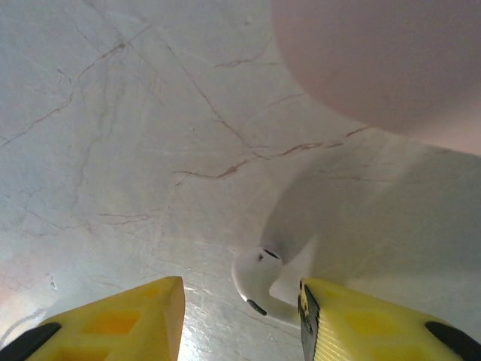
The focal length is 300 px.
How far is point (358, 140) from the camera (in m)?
0.073
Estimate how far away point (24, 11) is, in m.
0.110
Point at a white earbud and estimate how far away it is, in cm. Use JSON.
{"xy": [258, 267], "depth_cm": 9.6}
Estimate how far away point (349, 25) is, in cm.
6.6
